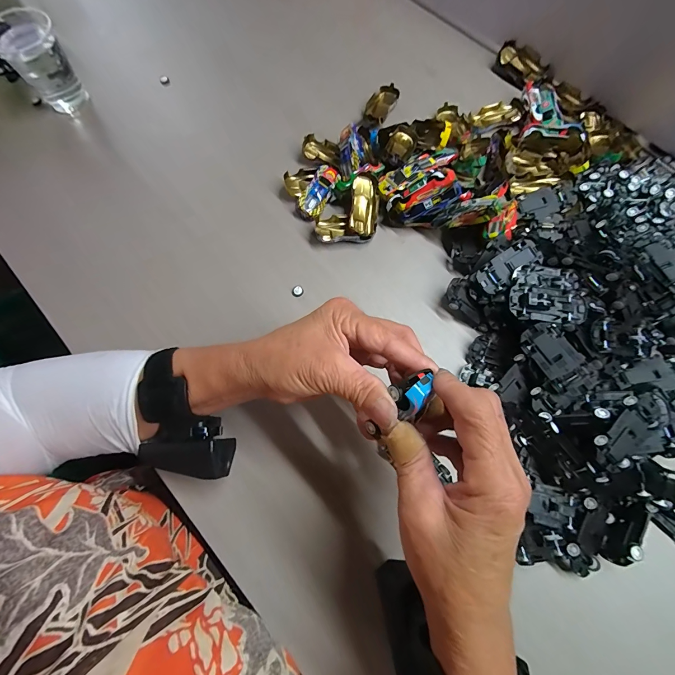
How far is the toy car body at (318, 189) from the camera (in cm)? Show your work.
Edges: (334, 168), (301, 217)
Actual span ≈ 6.3 cm
Span in pixels = √((334 − 301)² + (217 − 168)²) = 59 px
Focal length ≈ 340 px
Depth = focal length × actual span ÷ span in pixels = 340 × 6.3 ÷ 59 = 36.3 cm
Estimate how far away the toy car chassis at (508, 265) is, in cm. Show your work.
Edges: (476, 291), (535, 243)
Actual span ≈ 6.9 cm
Span in pixels = √((535 − 476)² + (291 − 243)²) = 76 px
Depth = focal length × actual span ÷ span in pixels = 340 × 6.9 ÷ 76 = 30.9 cm
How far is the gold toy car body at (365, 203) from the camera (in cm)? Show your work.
Edges: (367, 174), (361, 241)
Actual span ≈ 7.0 cm
Span in pixels = √((367 − 361)² + (241 − 174)²) = 67 px
Depth = focal length × actual span ÷ span in pixels = 340 × 7.0 ÷ 67 = 35.5 cm
